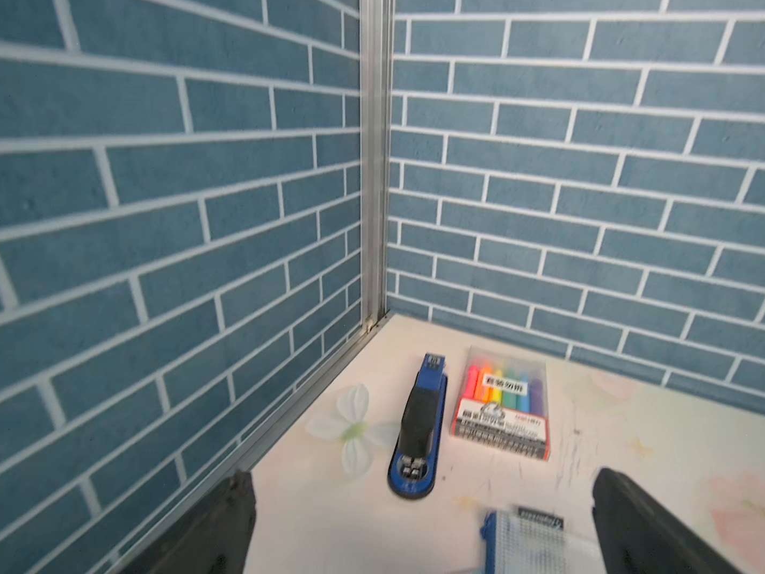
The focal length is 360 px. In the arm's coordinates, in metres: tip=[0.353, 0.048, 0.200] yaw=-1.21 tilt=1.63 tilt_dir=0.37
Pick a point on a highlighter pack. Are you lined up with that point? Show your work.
Highlighter pack: pixel (504, 403)
Where the gripper would land if lowered straight down: below the picture
Offset right in the picture ≈ 0.102 m
Offset up in the picture ≈ 0.230 m
Picture right, in the arm's axes = (cos(yaw), sin(yaw)) = (cos(-1.21), sin(-1.21)) = (0.353, -0.936)
Picture up, in the arm's axes = (-sin(yaw), cos(yaw)) = (0.936, 0.353)
Move = offset right * picture right + offset up * picture up = 0.102 * (0.353, -0.936) + 0.230 * (0.936, 0.353) = (0.251, -0.014) m
New position = tip + move = (0.353, 0.048) + (0.251, -0.014) = (0.604, 0.034) m
Length of the move = sqrt(0.251^2 + (-0.014)^2) = 0.251 m
Lined up (within 0.02 m)? 0.251 >= 0.02, so no
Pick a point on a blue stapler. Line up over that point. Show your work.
Blue stapler: pixel (418, 432)
Where the gripper would land if lowered straight down: below the picture
Offset right in the picture ≈ 0.009 m
Offset up in the picture ≈ 0.157 m
Picture right, in the arm's axes = (cos(yaw), sin(yaw)) = (cos(-1.21), sin(-1.21)) = (0.353, -0.936)
Picture up, in the arm's axes = (-sin(yaw), cos(yaw)) = (0.936, 0.353)
Move = offset right * picture right + offset up * picture up = 0.009 * (0.353, -0.936) + 0.157 * (0.936, 0.353) = (0.150, 0.047) m
New position = tip + move = (0.353, 0.048) + (0.150, 0.047) = (0.503, 0.095) m
Length of the move = sqrt(0.150^2 + 0.047^2) = 0.157 m
Already lined up (within 0.02 m)? 0.157 >= 0.02, so no
